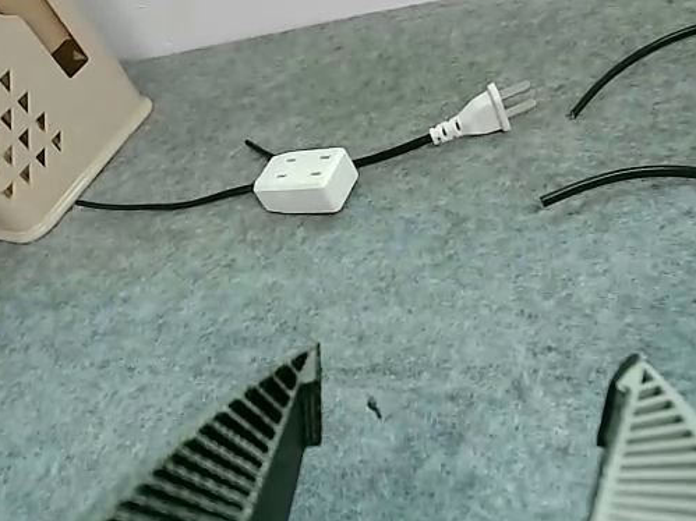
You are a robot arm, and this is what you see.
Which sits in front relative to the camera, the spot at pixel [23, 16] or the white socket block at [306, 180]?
Looks like the white socket block at [306, 180].
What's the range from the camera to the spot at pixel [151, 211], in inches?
Approximately 13.9 in.
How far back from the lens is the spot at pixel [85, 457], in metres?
It's roughly 0.247 m from the lens.
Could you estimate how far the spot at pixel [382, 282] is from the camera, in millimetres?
It's about 265 mm away.
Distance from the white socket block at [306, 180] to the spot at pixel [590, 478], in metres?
About 0.169 m apart.
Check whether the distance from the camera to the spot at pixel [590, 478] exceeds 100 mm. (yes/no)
yes
